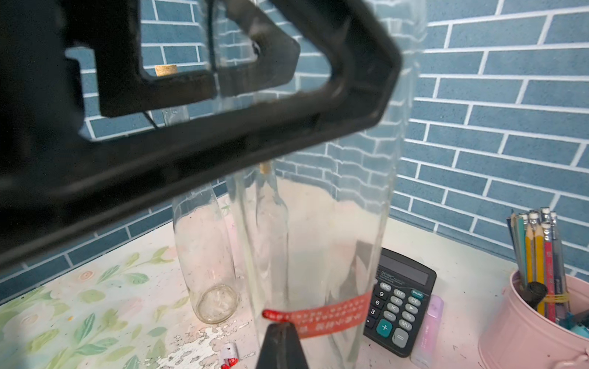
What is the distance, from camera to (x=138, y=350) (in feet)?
1.10

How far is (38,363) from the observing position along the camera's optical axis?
314 mm

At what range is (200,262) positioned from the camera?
1.093 feet

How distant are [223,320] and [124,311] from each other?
0.17 meters

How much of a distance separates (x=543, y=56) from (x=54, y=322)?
86.8cm

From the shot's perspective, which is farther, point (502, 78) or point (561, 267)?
point (502, 78)

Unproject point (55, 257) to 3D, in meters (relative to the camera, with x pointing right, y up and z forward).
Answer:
(-0.510, -0.144, 0.485)

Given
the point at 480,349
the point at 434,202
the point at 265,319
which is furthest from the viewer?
the point at 434,202

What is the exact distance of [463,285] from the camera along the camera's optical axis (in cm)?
45.5

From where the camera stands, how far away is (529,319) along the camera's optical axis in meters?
0.29

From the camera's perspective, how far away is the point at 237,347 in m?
0.35

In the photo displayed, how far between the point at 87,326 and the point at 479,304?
0.63 metres

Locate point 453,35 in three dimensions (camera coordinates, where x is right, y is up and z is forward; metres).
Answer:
(0.282, 0.247, 0.475)

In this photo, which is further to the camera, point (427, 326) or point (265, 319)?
point (427, 326)

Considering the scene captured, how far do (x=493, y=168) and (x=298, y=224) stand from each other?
1.813 ft

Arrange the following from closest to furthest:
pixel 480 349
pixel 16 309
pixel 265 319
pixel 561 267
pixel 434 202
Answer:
pixel 265 319 → pixel 561 267 → pixel 480 349 → pixel 16 309 → pixel 434 202

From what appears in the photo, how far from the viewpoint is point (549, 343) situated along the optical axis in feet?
0.91

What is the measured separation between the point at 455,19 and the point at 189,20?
577 millimetres

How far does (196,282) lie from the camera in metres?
0.34

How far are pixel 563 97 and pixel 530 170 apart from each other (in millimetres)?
114

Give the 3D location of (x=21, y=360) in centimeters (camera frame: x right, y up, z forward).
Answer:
(-39.0, -23.3, 31.7)

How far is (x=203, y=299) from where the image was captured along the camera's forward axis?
0.36m

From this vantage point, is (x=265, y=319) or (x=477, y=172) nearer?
(x=265, y=319)
